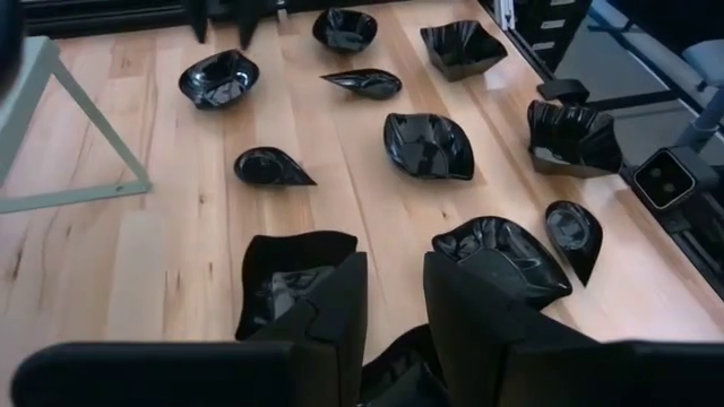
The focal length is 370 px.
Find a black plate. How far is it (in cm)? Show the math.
Location: (428, 147)
Edge pixels: (385, 144), (471, 148)
Apparent size = √((471 − 385)² + (148 − 144)²) = 86 px
Real size ≈ 8.5 cm
Depth = focal length × real size ÷ apparent size = 370 × 8.5 ÷ 86 = 36.6 cm
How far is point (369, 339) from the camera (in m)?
0.28
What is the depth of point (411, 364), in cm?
25.3
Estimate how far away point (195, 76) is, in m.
0.42
